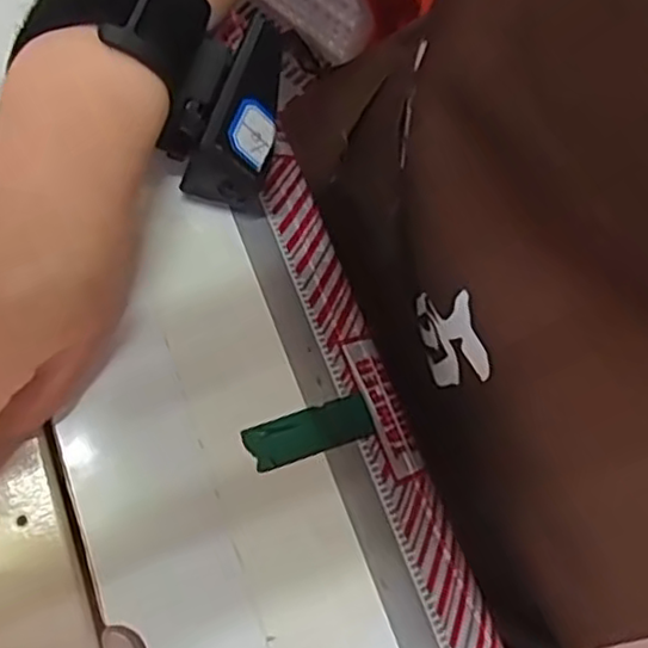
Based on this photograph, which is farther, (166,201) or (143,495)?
(166,201)

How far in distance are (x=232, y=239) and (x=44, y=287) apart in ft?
0.29

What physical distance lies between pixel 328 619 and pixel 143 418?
0.09 meters

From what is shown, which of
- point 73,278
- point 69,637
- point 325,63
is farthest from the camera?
point 325,63

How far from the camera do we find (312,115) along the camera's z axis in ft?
1.45

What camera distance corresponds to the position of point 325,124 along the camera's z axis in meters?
0.43

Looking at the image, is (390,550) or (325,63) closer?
(390,550)

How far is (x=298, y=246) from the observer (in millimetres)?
296

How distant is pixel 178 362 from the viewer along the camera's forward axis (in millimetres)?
266

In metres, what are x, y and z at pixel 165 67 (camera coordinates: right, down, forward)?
(-0.053, -0.085, 0.234)

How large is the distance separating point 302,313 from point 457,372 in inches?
2.28

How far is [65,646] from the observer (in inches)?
9.40

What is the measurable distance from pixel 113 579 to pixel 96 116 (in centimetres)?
14.9

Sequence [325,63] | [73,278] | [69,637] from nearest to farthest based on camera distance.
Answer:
1. [73,278]
2. [69,637]
3. [325,63]

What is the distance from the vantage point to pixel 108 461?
25.1 centimetres

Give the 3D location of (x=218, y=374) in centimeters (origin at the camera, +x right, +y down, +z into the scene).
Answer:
(-3.9, 1.7, 26.7)

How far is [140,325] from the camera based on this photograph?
266 mm

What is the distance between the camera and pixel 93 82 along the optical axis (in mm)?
217

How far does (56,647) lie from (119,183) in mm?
148

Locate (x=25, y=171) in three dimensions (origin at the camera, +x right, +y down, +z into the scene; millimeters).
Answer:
(-91, -46, 211)

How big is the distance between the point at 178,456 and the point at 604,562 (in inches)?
5.07

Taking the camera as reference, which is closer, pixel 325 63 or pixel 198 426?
pixel 198 426

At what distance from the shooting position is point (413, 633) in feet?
0.87
